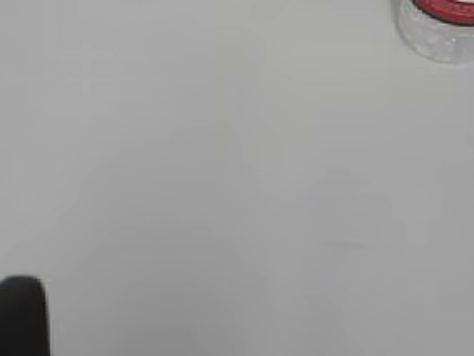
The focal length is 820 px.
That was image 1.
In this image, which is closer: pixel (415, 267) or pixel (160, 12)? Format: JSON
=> {"result": "pixel (415, 267)"}
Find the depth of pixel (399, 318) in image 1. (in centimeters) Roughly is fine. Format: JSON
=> {"result_cm": 39}
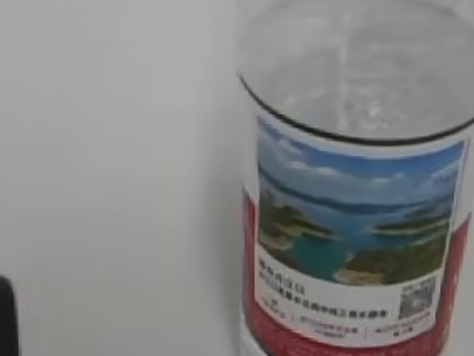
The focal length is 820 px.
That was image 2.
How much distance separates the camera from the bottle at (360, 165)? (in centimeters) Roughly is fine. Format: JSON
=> {"result_cm": 17}
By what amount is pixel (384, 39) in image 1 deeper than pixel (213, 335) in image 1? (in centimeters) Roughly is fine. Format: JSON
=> {"result_cm": 12}
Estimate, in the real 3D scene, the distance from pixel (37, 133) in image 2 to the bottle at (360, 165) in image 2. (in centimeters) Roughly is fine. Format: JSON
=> {"result_cm": 23}
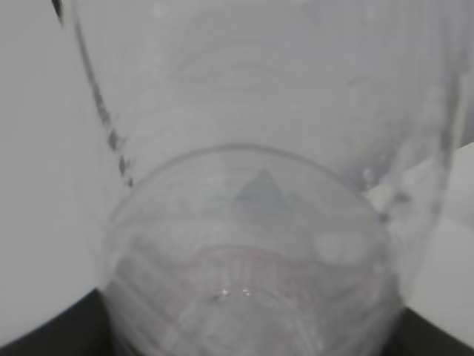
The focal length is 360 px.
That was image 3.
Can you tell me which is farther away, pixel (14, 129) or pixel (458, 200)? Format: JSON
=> {"result": "pixel (458, 200)"}
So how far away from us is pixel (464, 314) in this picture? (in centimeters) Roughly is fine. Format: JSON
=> {"result_cm": 28}
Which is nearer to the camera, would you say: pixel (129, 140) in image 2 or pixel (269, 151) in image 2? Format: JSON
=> {"result": "pixel (269, 151) in image 2"}
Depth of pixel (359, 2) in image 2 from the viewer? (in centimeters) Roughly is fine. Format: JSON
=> {"result_cm": 16}
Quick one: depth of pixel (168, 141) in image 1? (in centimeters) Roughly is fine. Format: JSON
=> {"result_cm": 46}
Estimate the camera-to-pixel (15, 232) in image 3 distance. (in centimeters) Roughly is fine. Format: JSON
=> {"result_cm": 32}
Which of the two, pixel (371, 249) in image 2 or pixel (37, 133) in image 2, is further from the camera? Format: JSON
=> {"result": "pixel (37, 133) in image 2"}
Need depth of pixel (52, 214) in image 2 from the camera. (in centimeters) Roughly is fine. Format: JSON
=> {"result_cm": 34}
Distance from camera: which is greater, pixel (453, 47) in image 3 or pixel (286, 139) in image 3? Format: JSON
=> {"result": "pixel (453, 47) in image 3"}
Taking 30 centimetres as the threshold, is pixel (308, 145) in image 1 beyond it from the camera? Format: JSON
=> {"result": true}
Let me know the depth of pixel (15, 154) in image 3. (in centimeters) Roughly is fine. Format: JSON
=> {"result_cm": 33}
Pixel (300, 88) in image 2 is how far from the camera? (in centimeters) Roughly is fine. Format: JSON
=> {"result_cm": 17}
